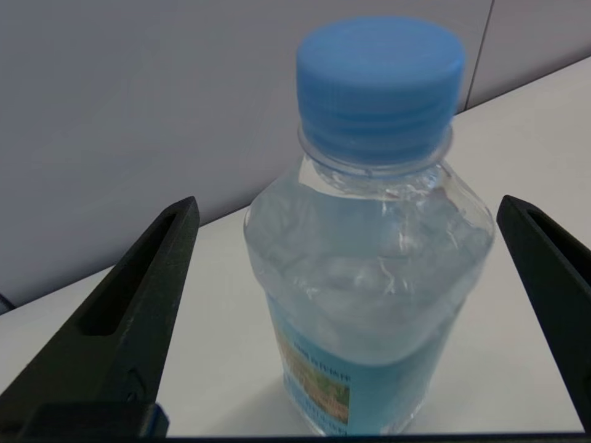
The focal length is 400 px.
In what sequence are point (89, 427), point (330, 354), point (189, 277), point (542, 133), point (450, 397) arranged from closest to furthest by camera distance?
point (89, 427) < point (330, 354) < point (450, 397) < point (189, 277) < point (542, 133)

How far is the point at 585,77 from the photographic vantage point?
1.310 ft

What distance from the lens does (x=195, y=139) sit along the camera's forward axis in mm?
254

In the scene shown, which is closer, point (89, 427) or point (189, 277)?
point (89, 427)

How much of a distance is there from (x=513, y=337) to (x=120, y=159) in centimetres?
24.5

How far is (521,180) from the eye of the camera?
11.73 inches

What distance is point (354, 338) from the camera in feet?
0.338

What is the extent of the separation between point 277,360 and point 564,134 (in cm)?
31.4

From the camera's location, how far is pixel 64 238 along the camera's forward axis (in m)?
0.249

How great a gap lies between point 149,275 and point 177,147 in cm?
17.7

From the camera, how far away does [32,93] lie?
19.5 centimetres

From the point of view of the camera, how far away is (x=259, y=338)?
22.6 centimetres

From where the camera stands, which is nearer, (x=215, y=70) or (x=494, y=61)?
(x=215, y=70)

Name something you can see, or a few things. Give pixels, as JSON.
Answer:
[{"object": "soda water", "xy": [364, 245]}]

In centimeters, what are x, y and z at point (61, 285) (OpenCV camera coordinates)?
(-15.1, 4.1, 26.7)

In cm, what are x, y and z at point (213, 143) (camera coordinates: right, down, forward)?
(-5.2, -5.0, 26.2)

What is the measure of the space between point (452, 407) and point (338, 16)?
237 millimetres

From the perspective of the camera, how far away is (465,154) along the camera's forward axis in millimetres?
327
